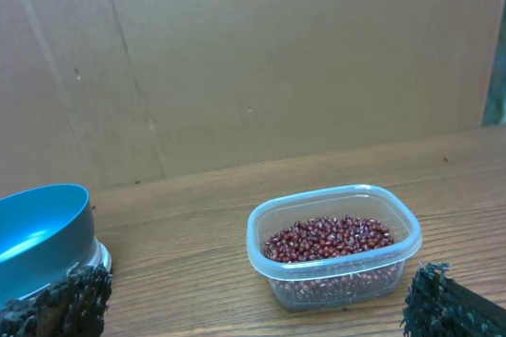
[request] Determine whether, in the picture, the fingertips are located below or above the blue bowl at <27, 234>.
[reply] Below.
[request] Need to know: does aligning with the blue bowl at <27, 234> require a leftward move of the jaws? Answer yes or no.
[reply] Yes.
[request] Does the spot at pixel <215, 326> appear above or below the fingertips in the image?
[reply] Below.
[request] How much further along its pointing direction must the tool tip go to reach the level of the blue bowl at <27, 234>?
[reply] About 254 mm.
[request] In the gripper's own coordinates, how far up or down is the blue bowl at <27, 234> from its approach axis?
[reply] Down by 171 mm.
